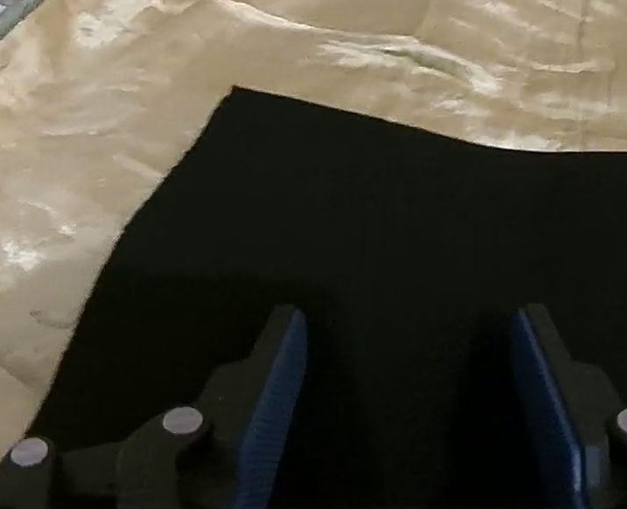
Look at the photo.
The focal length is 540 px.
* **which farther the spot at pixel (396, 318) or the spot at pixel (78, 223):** the spot at pixel (78, 223)
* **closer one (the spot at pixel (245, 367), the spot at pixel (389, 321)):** the spot at pixel (245, 367)
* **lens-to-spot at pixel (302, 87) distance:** 7.5 in
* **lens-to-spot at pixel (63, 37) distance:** 8.3 in
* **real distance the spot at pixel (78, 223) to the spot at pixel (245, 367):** 3.5 in
